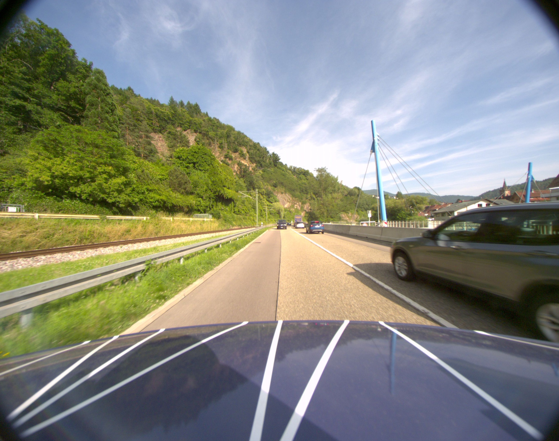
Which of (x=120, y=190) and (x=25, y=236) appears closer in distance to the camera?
(x=25, y=236)

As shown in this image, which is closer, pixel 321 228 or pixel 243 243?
pixel 243 243

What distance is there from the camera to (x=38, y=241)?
11.3m

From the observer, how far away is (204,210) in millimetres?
38330

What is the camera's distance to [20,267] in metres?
7.49

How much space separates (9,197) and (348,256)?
2692cm

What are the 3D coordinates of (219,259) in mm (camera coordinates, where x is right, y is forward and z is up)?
(-2391, 7734, -1454)

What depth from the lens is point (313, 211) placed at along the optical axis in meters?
55.1

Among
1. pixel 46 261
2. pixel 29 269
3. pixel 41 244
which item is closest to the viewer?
pixel 29 269

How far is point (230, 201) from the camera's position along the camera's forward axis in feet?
175

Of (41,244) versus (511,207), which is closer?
(41,244)

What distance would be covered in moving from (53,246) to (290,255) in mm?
14165

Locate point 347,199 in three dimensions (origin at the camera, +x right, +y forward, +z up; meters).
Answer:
(16.07, 46.82, 5.40)

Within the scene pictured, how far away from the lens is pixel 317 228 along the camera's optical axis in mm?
20793

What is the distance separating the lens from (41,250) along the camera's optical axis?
11.2 meters

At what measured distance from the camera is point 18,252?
10.2 metres

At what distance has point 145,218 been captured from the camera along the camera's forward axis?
20217 millimetres

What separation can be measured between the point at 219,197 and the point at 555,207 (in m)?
98.9

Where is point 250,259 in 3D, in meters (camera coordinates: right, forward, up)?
(-1.36, 8.78, -1.63)

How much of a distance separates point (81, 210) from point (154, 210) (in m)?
8.26

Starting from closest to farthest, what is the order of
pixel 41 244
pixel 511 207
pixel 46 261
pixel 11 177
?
pixel 46 261 → pixel 41 244 → pixel 11 177 → pixel 511 207

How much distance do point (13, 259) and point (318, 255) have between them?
12.8 metres

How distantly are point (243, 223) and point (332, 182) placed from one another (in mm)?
23801
